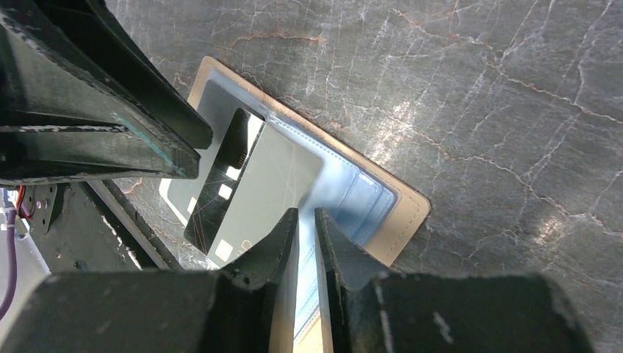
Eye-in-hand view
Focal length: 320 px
Operator: Is the spot at pixel <415, 27> nearer to the camera than the spot at pixel <126, 81>, or the other way round? Answer in a sentence.
Robot: Checking the spot at pixel <126, 81> against the spot at pixel <415, 27>, the one with less depth is the spot at pixel <415, 27>.
Operator: Find the difference in distance from the camera, the spot at pixel <236, 70> versus the spot at pixel <599, 115>. Answer in a sentence.
Robot: Relative to the camera, the spot at pixel <236, 70> is deeper than the spot at pixel <599, 115> by 8.4cm.
Operator: Estimate how far from the lens the spot at pixel <618, 198> is. Answer in a sentence.
Robot: From the lens, the spot at pixel <618, 198> is about 10.1cm away.
Operator: Which is closer to where the photo was taken from, the spot at pixel <247, 237> or the spot at pixel <380, 170>? Answer in a sentence.
Robot: Between the spot at pixel <247, 237> and the spot at pixel <380, 170>, the one that comes first in depth is the spot at pixel <380, 170>.
